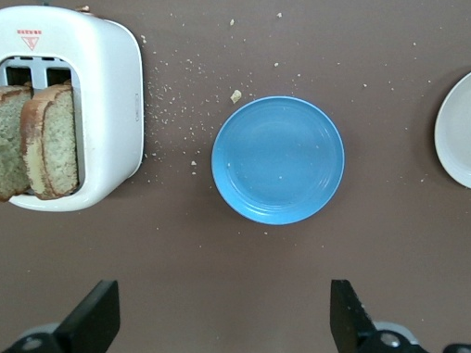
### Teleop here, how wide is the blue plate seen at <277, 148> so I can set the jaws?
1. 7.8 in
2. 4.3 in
1. 7.8 in

